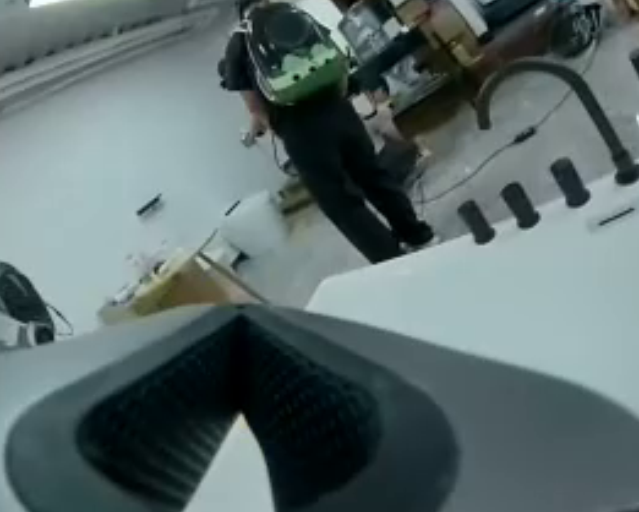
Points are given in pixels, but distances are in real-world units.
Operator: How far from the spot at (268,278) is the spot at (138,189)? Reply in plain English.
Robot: Best guess: 137 cm.
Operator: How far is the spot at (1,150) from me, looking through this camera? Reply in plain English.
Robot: Maybe 213 cm.
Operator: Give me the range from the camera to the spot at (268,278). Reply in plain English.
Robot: About 302 cm.
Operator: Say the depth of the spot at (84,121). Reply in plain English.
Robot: It's roughly 266 cm from the lens.
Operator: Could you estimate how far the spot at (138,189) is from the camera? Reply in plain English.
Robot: About 297 cm.
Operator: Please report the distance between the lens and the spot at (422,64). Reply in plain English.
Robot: It's 294 cm away.
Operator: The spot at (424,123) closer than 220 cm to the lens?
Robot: no
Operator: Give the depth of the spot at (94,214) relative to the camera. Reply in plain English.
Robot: That's 267 cm.
